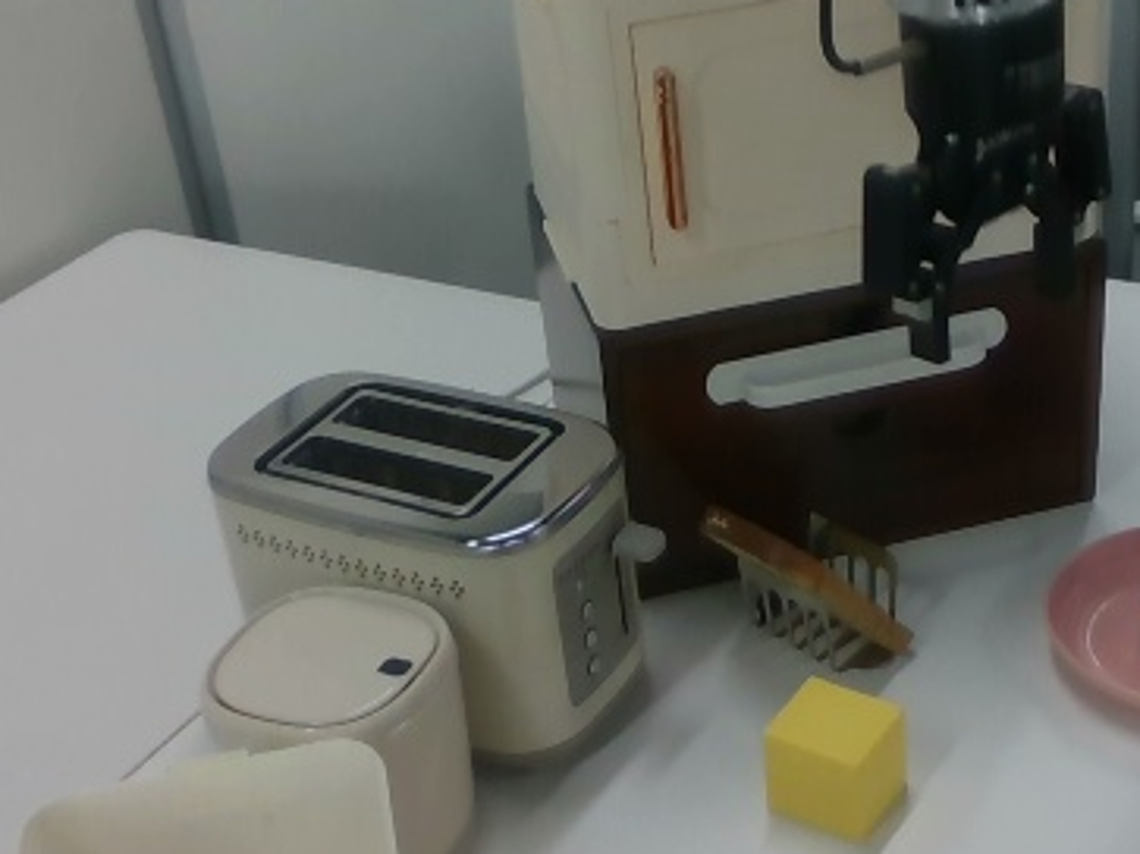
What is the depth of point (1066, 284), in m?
0.972
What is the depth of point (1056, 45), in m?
0.869
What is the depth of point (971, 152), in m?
0.892
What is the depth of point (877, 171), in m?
0.883
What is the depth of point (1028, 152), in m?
0.908
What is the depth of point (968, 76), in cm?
86.1
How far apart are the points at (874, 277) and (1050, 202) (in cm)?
10.5
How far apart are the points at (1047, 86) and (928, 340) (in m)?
0.132
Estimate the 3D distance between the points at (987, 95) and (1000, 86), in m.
0.007
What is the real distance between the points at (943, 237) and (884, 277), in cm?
3.5
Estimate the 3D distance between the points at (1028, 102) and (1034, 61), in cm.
1.8
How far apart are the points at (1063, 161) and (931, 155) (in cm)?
10.6
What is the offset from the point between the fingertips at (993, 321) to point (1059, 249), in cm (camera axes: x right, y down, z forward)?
3.4, -3.7, 0.5
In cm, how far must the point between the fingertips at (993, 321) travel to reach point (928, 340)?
5.6
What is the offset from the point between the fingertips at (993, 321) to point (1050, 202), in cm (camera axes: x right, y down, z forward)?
2.4, -5.7, -2.1
